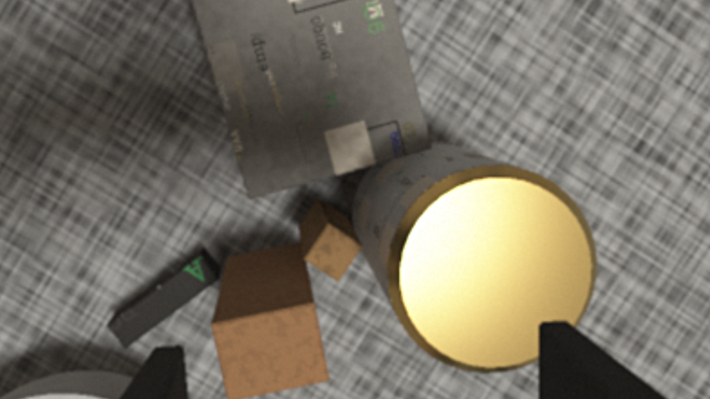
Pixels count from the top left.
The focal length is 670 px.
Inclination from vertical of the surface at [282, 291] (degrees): 0 degrees
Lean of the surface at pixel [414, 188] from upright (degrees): 1 degree
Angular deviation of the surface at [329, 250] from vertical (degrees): 90 degrees
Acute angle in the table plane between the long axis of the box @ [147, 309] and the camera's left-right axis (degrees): 36 degrees
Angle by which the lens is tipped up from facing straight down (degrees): 12 degrees
